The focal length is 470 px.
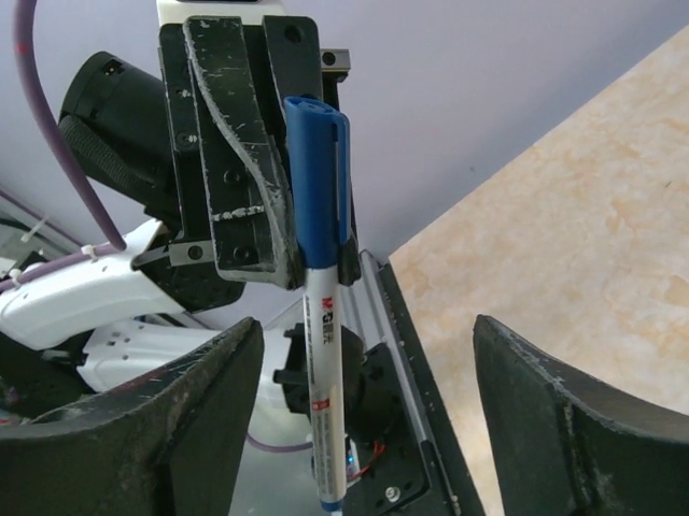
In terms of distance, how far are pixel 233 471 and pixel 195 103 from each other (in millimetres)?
137

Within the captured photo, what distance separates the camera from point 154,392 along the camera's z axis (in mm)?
86

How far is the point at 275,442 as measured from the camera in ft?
2.023

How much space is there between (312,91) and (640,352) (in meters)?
0.355

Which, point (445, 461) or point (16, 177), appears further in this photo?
point (16, 177)

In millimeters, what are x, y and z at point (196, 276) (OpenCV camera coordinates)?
(-99, 13, 321)

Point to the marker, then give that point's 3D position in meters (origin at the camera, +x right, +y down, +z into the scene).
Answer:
(321, 323), at (-0.006, 0.018, 0.131)

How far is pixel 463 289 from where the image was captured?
56.1 cm

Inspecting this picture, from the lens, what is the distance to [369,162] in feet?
2.246

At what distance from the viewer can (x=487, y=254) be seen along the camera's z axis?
57.1 centimetres

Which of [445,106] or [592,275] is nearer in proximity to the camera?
[592,275]

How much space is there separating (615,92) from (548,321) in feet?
1.142

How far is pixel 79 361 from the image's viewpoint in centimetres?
44.2

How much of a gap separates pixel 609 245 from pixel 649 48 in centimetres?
37.4

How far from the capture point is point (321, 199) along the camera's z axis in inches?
4.59

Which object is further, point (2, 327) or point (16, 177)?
point (16, 177)

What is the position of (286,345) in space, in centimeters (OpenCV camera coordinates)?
(-5.4, 8.4, 44.9)

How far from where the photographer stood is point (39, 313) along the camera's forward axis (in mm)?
398
